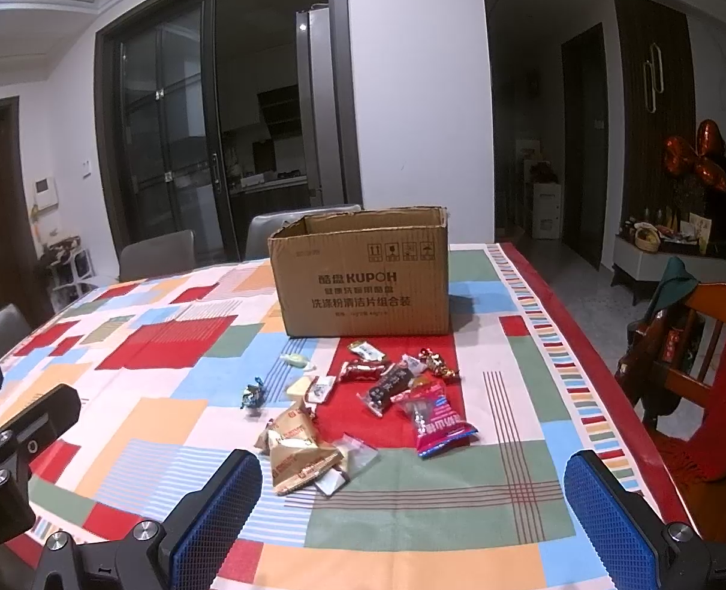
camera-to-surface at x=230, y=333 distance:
0.59 meters
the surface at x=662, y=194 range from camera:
1.94 meters
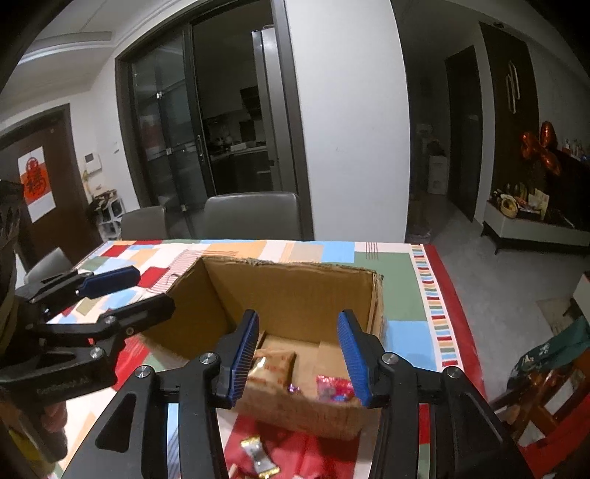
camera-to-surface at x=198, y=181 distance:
1.59 meters
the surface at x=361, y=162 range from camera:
1.16 meters
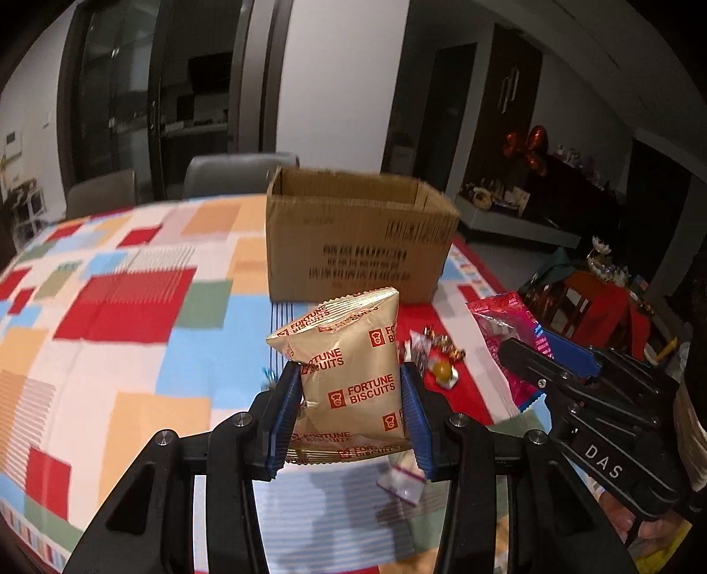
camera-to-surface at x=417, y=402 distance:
0.09 meters
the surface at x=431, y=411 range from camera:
0.08 meters
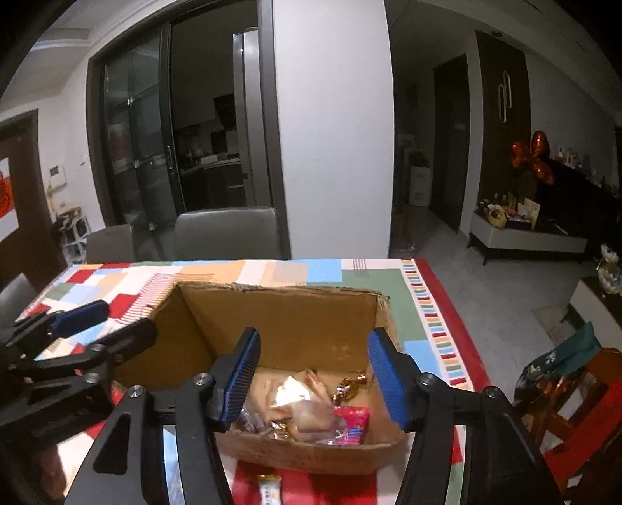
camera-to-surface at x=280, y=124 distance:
1.06 meters
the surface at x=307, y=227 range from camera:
1.37 meters
